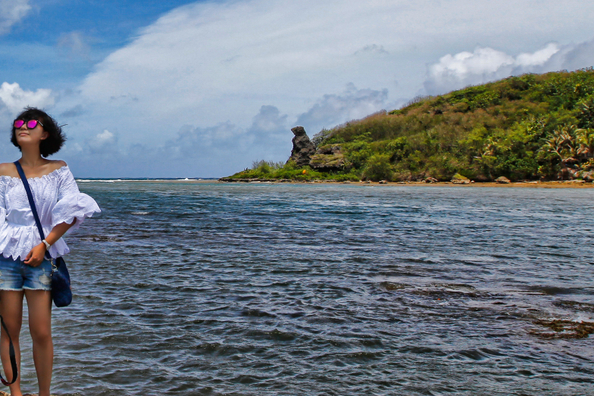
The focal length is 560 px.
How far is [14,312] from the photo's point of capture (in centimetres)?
400

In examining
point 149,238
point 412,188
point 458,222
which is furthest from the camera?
point 412,188

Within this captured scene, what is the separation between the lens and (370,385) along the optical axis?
6576 mm

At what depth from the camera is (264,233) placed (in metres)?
24.3

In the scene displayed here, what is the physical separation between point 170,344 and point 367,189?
74.8 meters

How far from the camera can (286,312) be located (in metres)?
9.94

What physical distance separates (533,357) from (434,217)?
24150mm

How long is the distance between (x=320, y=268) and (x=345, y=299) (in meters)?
3.82

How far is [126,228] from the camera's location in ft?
86.3

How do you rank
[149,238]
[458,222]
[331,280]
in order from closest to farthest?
[331,280], [149,238], [458,222]

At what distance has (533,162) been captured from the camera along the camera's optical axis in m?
84.9

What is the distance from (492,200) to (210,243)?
34466 mm

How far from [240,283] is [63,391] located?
6.95 metres

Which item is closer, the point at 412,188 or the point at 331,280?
the point at 331,280

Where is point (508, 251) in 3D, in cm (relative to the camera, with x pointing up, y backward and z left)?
(-171, -1822, -625)

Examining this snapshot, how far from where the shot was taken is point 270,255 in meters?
17.4

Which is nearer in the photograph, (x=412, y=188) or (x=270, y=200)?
(x=270, y=200)

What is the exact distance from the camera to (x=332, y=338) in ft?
27.5

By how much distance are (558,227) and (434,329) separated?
63.1 ft

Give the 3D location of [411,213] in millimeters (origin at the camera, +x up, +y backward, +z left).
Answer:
(-1037, -35324, -6666)

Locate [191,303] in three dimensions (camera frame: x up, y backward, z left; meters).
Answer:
(-2.02, -10.48, 2.03)

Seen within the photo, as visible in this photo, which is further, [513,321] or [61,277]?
[513,321]

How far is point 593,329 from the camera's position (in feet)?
30.7
